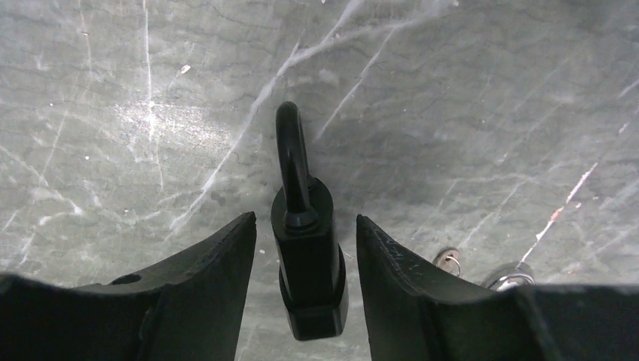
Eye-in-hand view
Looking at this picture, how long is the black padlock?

3.6 inches

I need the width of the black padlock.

0.9 inches

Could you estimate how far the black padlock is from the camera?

4.5 inches

